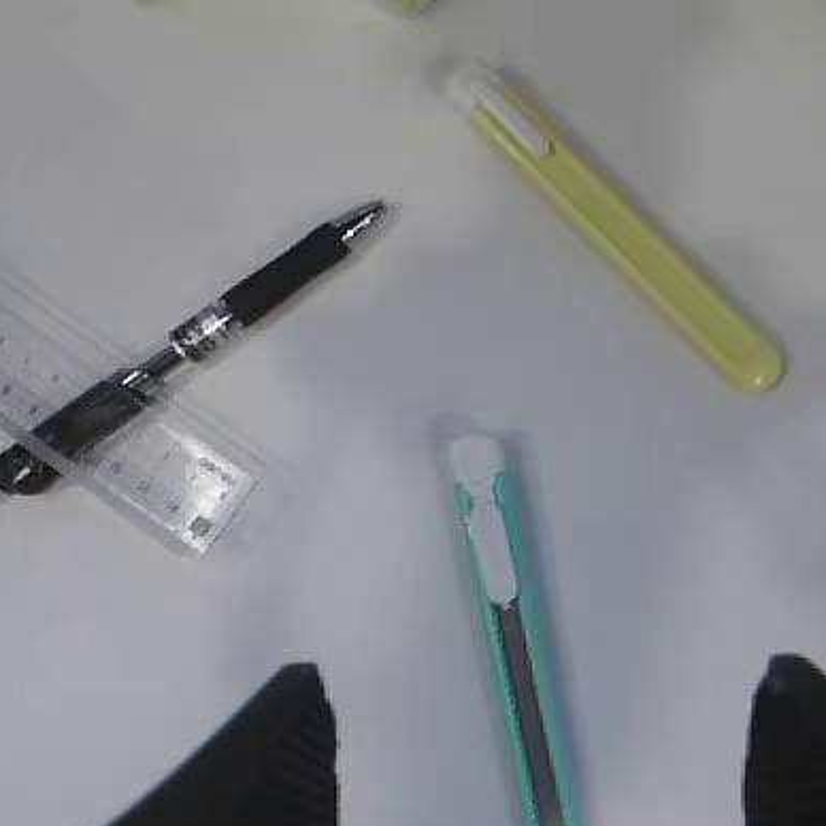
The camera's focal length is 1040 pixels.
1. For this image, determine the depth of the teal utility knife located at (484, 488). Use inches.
11.5 in, roughly.
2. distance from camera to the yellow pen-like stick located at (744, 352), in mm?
I'd say 294 mm.
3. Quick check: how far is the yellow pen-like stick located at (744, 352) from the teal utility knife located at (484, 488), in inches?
About 3.3 in, straight-line.
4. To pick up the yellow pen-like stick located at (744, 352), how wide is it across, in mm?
Close to 16 mm.
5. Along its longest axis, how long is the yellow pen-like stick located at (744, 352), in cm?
Around 12.9 cm long.
